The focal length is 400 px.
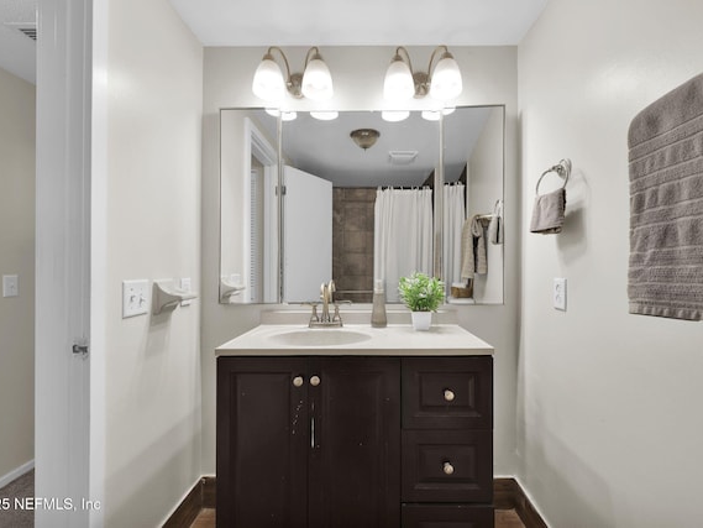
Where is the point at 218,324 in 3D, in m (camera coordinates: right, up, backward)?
(-0.66, -0.30, -2.01)

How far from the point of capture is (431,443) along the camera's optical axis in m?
1.39

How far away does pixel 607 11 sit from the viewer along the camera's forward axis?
1204mm

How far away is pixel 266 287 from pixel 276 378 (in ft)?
2.13

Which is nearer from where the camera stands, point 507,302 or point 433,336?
point 433,336

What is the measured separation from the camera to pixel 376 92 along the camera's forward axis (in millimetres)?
1983

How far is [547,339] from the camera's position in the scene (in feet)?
5.34

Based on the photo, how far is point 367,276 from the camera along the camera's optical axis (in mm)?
1995

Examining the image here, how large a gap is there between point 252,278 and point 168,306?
476mm

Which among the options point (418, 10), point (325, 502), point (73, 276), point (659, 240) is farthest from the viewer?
point (418, 10)

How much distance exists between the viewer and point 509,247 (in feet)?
6.40

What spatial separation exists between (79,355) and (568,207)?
1672mm

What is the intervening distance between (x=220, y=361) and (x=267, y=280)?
0.62 metres

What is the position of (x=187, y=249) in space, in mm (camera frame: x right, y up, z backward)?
(-745, 68, -1840)

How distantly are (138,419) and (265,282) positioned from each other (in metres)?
0.79

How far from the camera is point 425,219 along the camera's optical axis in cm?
198

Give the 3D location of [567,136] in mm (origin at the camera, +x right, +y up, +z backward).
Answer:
(796, 468, -1458)

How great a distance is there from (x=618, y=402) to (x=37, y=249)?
1.75m

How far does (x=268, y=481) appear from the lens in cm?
142

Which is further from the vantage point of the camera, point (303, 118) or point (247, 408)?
point (303, 118)

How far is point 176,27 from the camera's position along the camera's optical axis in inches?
68.0

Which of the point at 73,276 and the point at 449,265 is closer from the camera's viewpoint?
the point at 73,276

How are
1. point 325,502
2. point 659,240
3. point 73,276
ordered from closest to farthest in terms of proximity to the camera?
1. point 659,240
2. point 73,276
3. point 325,502
